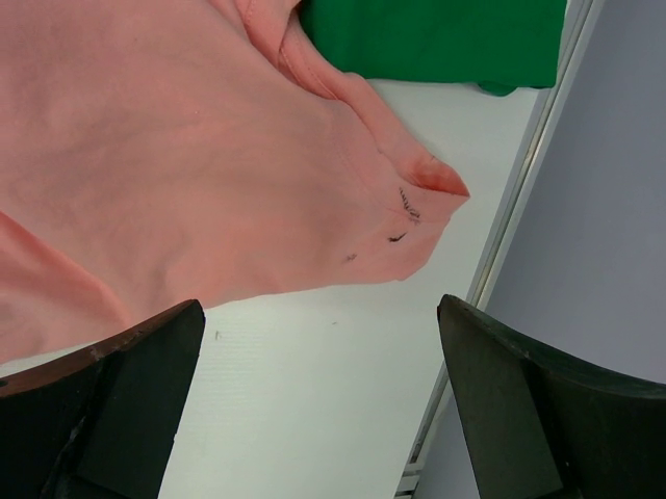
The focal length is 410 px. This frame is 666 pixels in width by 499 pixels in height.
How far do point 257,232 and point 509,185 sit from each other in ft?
0.648

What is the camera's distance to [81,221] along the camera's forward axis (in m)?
0.204

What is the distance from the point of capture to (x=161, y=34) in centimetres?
17.6

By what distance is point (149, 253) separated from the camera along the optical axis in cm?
23.3

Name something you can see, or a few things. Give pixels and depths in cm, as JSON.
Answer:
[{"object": "bright green t-shirt", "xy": [437, 36], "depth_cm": 22.9}]

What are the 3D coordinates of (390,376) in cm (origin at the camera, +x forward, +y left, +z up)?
(34.9, -4.7, -10.6)

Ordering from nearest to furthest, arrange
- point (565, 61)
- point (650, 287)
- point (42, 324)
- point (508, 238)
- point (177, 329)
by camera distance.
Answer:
point (177, 329) → point (42, 324) → point (650, 287) → point (565, 61) → point (508, 238)

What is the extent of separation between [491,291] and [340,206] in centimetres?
18.4

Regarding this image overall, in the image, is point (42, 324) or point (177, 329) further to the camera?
point (42, 324)

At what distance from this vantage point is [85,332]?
0.778ft

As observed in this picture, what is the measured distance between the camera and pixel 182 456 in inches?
12.29

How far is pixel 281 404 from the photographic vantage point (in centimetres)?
32.4

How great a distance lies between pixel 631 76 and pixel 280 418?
1.162ft

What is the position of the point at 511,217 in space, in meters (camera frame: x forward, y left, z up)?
(0.328, -0.141, 0.028)

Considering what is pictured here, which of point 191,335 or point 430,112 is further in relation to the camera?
point 430,112

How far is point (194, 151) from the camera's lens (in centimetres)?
20.9

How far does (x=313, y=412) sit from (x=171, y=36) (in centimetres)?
28.2

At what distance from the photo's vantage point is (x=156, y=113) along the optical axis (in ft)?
0.634
